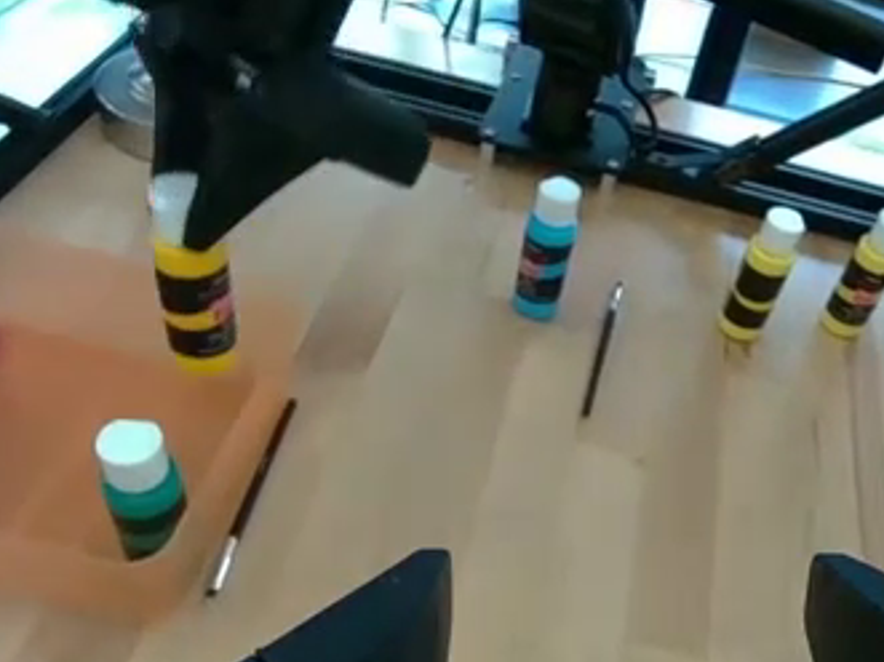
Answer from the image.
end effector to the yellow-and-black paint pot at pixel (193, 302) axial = 31.1 cm
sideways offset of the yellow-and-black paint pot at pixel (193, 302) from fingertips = left by 18.0 cm
